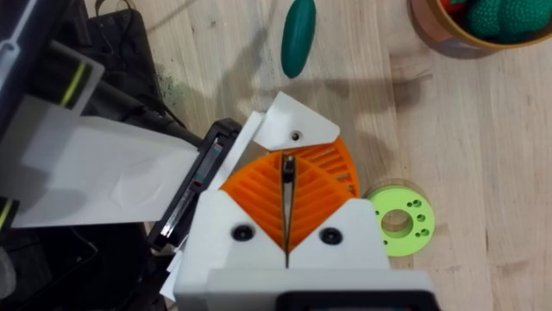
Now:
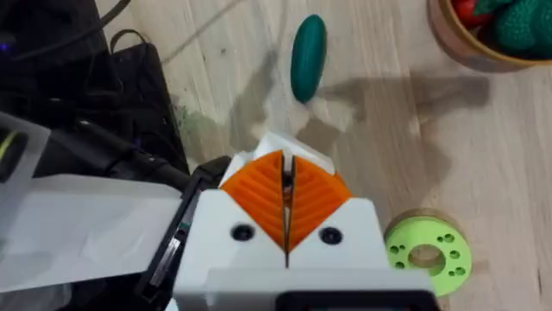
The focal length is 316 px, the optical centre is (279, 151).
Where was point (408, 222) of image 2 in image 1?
[382, 190]
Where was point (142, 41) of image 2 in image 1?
[127, 7]
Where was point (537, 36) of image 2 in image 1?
[502, 24]
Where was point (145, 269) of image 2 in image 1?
[159, 218]
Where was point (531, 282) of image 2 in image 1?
[480, 240]
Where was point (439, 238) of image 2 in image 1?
[408, 204]
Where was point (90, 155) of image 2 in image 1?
[101, 107]
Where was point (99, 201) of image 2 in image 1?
[131, 144]
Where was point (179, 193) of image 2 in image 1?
[195, 148]
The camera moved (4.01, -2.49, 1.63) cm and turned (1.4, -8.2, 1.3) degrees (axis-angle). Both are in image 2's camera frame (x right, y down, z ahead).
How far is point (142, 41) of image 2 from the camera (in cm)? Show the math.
Same point in image 1: (127, 7)
Lens distortion: small
Without the rotation = (127, 7) rotated by (-1.4, 8.2, -1.3) degrees = (178, 27)
Parallax in x = 178 - 142 = 36 px
Pixels from centre = 178 - 279 = -101 px
Depth = (focal length · move right - pixels from centre · move ahead) / parallax = (316 · 4.01 - (-101) · 1.63) / 36 = (1267.16 - (-164.63)) / 36 = 1431.79 / 36 = 39.8 cm
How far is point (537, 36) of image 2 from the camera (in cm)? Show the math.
Same point in image 1: (502, 24)
Lens distortion: small
Without the rotation = (502, 24) rotated by (-1.4, 8.2, -1.3) degrees = (572, 12)
Parallax in x = 572 - 537 = 35 px
Pixels from centre = 572 - 279 = 293 px
Depth = (focal length · move right - pixels from centre · move ahead) / parallax = (316 · 4.01 - 293 · 1.63) / 35 = (1267.16 - 477.59) / 35 = 789.57 / 35 = 22.6 cm
